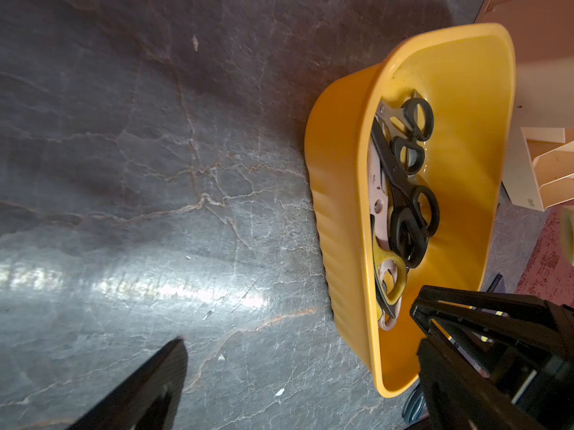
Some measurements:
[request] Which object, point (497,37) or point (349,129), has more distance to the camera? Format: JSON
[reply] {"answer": "point (497,37)"}
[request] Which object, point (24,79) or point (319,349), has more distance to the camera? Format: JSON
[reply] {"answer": "point (319,349)"}
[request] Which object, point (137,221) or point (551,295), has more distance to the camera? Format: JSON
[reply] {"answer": "point (551,295)"}
